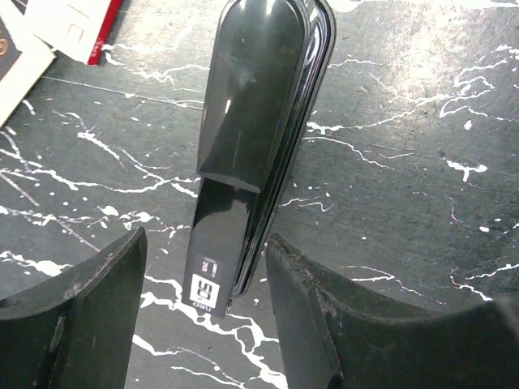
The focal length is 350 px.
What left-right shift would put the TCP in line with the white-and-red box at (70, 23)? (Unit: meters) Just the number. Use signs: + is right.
-0.065
